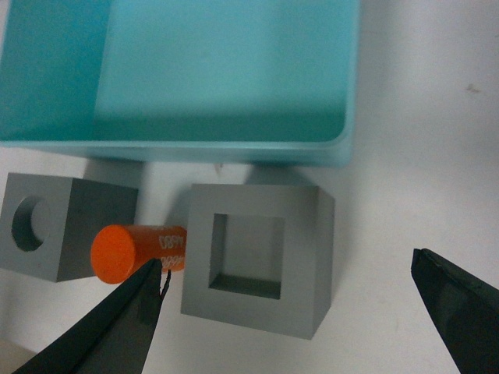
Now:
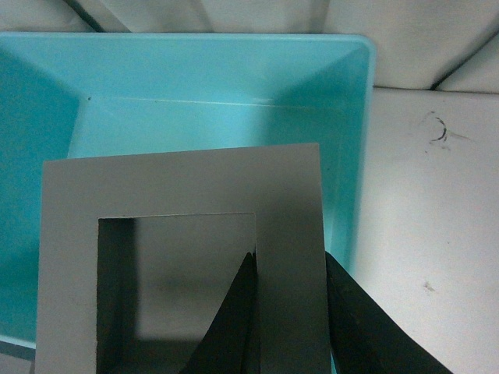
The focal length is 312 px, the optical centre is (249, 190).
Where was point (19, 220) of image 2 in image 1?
[65, 87]
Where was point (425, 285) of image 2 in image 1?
[467, 88]
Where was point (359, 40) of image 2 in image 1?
out of view
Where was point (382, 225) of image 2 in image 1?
[413, 35]
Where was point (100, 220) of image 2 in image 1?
moved
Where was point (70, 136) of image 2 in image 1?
[107, 25]
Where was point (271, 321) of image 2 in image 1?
moved
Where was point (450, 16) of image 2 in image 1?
out of view
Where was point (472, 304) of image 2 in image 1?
out of view
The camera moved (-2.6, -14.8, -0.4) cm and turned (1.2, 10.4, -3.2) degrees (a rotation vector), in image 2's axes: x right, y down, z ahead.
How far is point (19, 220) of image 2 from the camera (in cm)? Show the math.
Match in image 1: (65, 87)
Lens distortion: small
With the camera's turn undone = (65, 87) rotated by (-1.2, -10.4, 3.2) degrees = (-12, 68)
Shift in y = 68 − 220 = -152 px
Pixels from centre = 68 − 190 = -122 px
Depth = (focal length × move down − pixels from centre × move ahead) / shift = (312 × (-14.8) − (-122) × (-0.4)) / (-152) = (-4617.6 − 48.8) / (-152) = -4666.4 / (-152) = 30.7 cm
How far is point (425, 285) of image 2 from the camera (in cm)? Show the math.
Match in image 1: (467, 88)
Lens distortion: small
With the camera's turn undone = (467, 88) rotated by (-1.2, -10.4, 3.2) degrees = (395, 114)
Shift in y = 114 − 285 = -171 px
Pixels from centre = 114 − 190 = -76 px
Depth = (focal length × move down − pixels from centre × move ahead) / shift = (312 × (-14.8) − (-76) × (-0.4)) / (-171) = (-4617.6 − 30.4) / (-171) = -4648 / (-171) = 27.2 cm
